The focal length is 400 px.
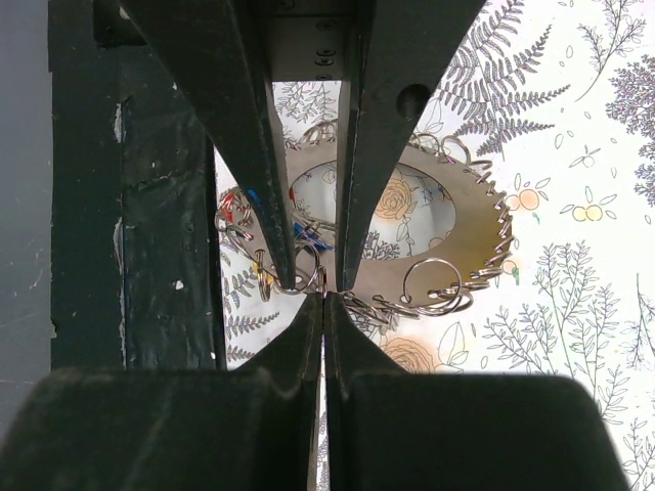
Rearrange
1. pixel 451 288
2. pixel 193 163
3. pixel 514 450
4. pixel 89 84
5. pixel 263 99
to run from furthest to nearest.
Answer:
pixel 89 84, pixel 193 163, pixel 451 288, pixel 263 99, pixel 514 450

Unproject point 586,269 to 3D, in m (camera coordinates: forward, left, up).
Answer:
(0.229, -0.149, -0.011)

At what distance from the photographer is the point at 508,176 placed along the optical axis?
244 millimetres

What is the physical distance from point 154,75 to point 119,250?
13.3cm

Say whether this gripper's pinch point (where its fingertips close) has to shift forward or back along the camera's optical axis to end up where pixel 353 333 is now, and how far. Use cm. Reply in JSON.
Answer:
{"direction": "back", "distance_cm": 4.8}

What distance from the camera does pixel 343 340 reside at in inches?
3.78

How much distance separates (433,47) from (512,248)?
0.184 metres

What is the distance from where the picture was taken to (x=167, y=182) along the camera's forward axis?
0.281 meters

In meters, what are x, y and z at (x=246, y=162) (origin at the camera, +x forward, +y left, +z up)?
(0.106, 0.022, 0.023)

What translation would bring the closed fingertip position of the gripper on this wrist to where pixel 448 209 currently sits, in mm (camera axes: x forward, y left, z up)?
(97, -76, 44)

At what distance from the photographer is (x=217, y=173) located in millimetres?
273

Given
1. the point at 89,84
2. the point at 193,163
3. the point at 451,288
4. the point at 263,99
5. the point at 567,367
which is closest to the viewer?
the point at 263,99

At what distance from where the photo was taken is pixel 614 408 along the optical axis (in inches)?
8.51

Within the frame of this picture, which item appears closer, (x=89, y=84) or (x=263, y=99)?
(x=263, y=99)

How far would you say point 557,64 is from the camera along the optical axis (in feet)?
0.820

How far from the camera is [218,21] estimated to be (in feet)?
0.242

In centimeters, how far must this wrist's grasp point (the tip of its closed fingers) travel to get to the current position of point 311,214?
11.7

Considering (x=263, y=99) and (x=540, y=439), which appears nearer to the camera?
(x=540, y=439)

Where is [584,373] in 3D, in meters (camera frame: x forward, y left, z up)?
(0.221, -0.143, -0.069)

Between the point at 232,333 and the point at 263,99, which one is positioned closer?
the point at 263,99

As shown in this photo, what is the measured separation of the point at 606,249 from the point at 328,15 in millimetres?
224

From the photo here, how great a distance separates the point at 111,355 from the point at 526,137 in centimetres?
30.2

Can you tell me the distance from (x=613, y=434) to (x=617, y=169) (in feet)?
0.491

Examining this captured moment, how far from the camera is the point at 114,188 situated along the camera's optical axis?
0.935 feet

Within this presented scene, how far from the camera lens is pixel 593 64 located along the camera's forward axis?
24.7 centimetres

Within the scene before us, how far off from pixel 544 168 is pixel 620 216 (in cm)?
5.0

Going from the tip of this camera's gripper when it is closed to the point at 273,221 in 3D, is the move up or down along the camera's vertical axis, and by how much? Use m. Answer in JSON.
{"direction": "up", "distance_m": 0.028}
